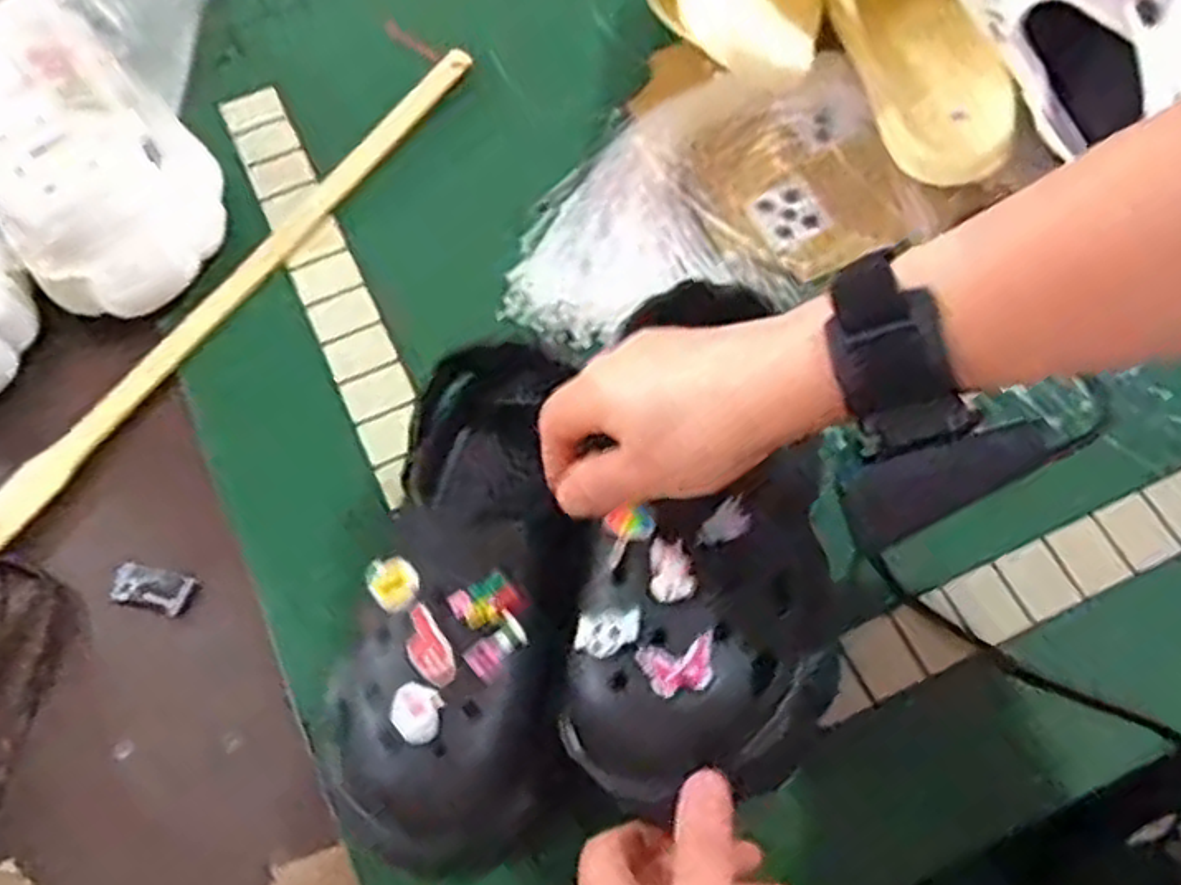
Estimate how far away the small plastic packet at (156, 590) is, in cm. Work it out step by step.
Edges: (112, 579), (195, 601)
True size ~ 4.6 cm
Size in pixels = sqrt((195 - 112)**2 + (601 - 579)**2) = 86 px
Focal length ~ 990 px
Distance = focal length * true size / size in pixels = 990 * 4.6 / 86 = 53.0 cm
